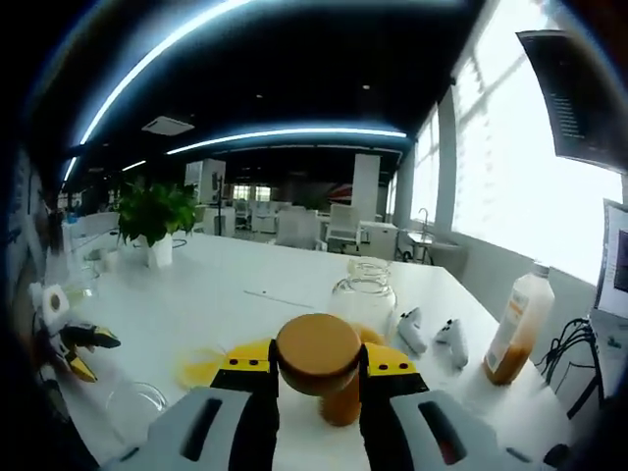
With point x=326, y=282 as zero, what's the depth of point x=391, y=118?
2.4 meters
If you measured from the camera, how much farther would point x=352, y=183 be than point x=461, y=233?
3.7 meters
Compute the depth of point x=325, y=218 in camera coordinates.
3.1 meters
